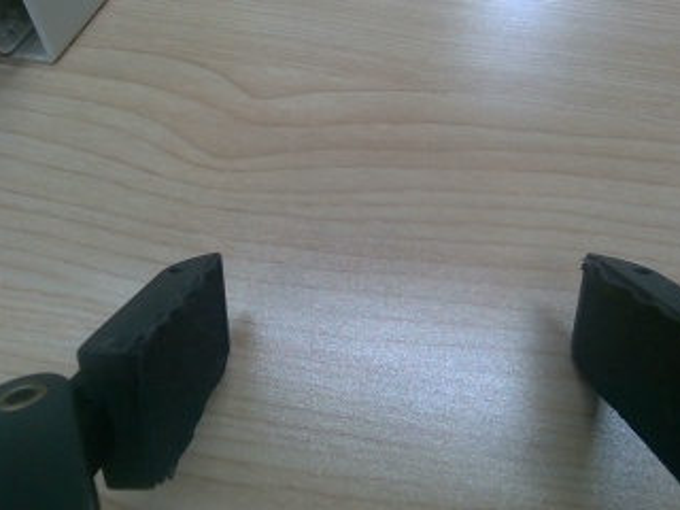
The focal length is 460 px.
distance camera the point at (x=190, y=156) About 13.5 centimetres from the camera.
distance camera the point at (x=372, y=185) About 12.8 centimetres from the camera.
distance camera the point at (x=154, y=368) About 6.5 centimetres from the camera.
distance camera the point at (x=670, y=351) About 6.4 centimetres from the camera.
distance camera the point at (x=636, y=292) About 7.2 centimetres from the camera.
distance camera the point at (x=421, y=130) About 13.7 centimetres from the camera.
